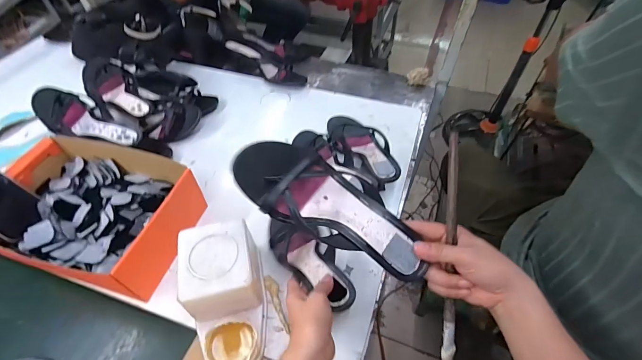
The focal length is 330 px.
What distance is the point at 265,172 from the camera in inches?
14.81

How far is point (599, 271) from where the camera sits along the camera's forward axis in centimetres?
39.2

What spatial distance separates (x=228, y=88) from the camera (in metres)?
0.843

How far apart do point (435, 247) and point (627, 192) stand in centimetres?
19.0

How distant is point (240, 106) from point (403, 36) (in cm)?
208.6

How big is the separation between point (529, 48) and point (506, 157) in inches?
21.28

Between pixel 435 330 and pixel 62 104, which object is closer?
pixel 62 104

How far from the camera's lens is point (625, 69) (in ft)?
1.007

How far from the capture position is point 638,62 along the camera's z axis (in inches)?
11.49

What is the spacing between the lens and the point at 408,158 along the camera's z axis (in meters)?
0.698

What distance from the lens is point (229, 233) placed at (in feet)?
1.546

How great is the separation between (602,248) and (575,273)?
7.2cm

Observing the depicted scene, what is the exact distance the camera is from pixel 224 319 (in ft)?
1.527

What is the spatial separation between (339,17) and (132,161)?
1.134 metres

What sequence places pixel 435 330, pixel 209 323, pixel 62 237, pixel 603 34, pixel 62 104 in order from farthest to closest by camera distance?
pixel 435 330 > pixel 62 104 > pixel 62 237 > pixel 209 323 > pixel 603 34

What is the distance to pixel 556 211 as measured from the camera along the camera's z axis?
55.3 cm

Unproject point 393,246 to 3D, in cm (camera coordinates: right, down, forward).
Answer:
(8.1, 7.5, 37.3)

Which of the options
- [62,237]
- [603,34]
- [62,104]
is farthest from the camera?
[62,104]

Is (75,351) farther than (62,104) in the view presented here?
No

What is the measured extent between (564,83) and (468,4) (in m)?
0.388

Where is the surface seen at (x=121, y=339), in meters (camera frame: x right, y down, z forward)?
(-0.314, 0.250, 0.520)

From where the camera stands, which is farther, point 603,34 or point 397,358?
point 397,358

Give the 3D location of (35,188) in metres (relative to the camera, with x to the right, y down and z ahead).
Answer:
(-0.505, 0.015, 0.587)
